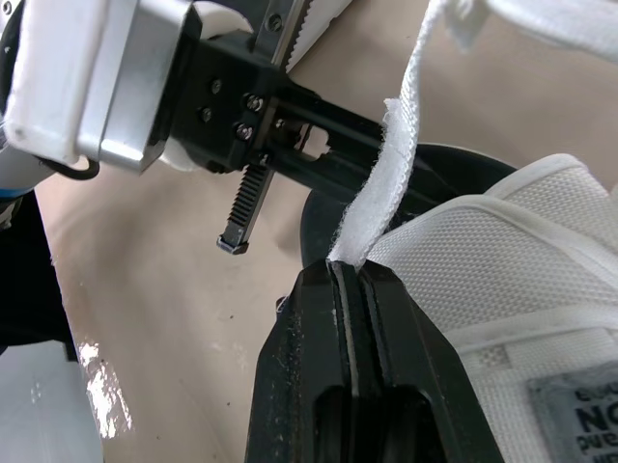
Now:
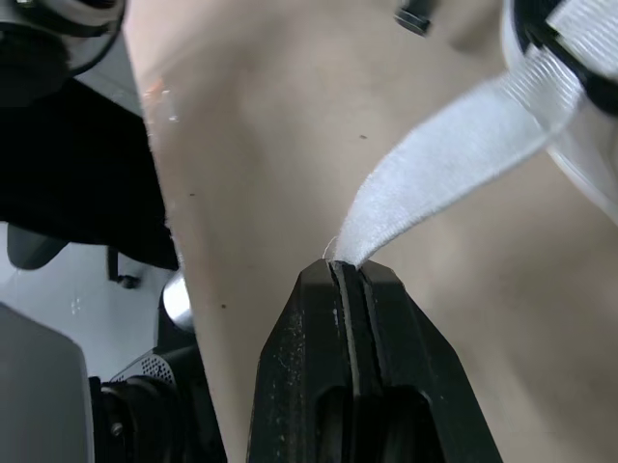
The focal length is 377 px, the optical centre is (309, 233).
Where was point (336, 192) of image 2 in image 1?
[214, 367]
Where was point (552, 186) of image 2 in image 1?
hidden
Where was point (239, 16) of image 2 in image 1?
[129, 185]
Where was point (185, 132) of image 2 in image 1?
[93, 299]
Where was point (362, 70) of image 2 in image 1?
[226, 252]
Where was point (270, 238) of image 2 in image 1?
[167, 410]
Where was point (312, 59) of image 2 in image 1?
[188, 236]
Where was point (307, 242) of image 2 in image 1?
[195, 415]
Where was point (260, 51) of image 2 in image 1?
[147, 223]
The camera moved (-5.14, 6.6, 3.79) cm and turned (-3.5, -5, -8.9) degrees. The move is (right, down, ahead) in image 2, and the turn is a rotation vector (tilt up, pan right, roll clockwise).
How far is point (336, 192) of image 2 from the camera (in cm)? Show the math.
Match in image 1: (214, 367)
Lens distortion: small
Corrected for the turn = (214, 367) rotated by (3.5, 5, 8.9) degrees = (233, 326)
Disparity in y = 326 - 192 = 134 px
Pixels from centre = 326 - 233 = 93 px
Depth = (focal length × move down - pixels from centre × move ahead) / disparity = (377 × 6.6 - 93 × 3.79) / 134 = (2488.2 - 352.47) / 134 = 2135.73 / 134 = 15.9 cm
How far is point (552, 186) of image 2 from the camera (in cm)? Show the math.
Match in image 1: hidden, so can't triangulate
Estimated depth ≈ 12.0 cm
